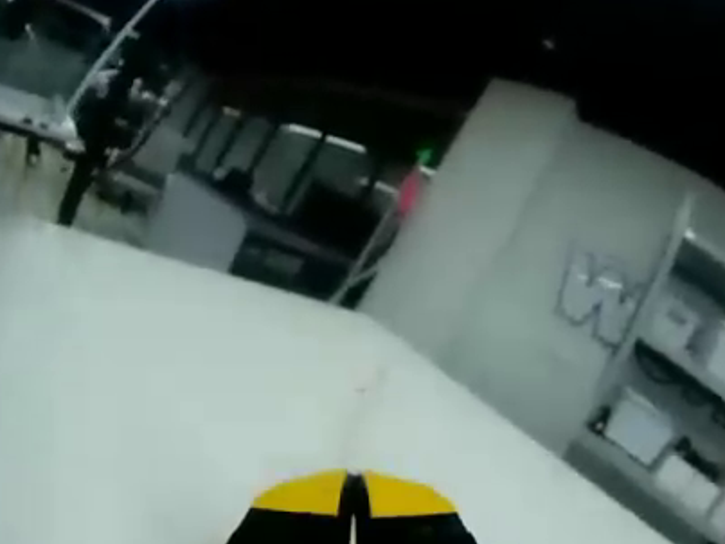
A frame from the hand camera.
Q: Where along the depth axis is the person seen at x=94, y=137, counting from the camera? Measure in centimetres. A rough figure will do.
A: 46 centimetres
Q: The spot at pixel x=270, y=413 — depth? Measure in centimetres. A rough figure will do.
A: 33 centimetres
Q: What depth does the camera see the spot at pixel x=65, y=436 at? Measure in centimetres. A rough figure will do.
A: 16 centimetres
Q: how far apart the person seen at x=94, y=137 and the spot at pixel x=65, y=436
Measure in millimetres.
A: 492 millimetres
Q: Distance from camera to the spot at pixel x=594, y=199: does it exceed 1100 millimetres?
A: yes
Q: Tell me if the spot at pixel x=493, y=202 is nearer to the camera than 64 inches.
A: no
